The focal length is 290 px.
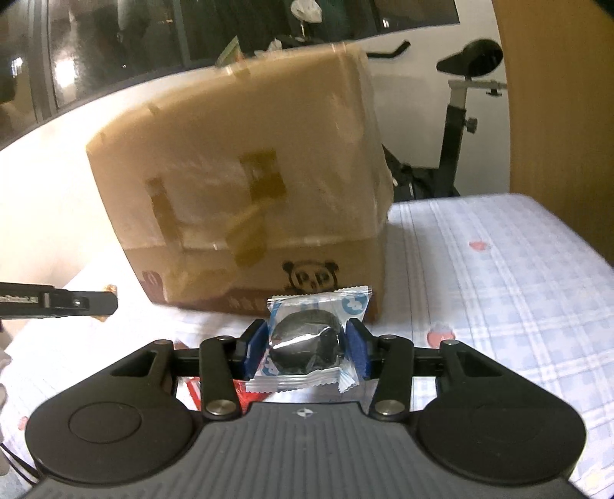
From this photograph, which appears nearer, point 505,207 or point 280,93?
point 280,93

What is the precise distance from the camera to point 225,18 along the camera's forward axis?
1070 mm

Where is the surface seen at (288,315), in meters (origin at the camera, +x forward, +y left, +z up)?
(0.140, 0.009, -0.030)

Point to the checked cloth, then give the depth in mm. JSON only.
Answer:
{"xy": [518, 276], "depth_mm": 230}

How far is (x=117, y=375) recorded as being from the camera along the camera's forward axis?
0.063 meters

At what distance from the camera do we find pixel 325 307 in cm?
14.6

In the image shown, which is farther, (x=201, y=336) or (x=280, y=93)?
(x=201, y=336)

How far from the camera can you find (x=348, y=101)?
15.0 cm

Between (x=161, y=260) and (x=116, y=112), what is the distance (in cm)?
102.2

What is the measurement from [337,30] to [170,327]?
164.0cm

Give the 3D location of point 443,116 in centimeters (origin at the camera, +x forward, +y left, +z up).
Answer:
(96.8, -55.9, 56.9)

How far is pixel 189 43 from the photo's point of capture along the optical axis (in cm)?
101.9

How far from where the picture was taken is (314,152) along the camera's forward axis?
170 millimetres

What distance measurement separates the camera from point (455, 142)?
2.535ft

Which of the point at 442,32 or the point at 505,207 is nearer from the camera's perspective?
the point at 505,207

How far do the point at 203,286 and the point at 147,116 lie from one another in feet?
0.478

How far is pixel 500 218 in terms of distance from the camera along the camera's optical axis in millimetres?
338

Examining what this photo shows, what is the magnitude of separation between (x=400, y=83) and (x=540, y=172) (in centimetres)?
88.7
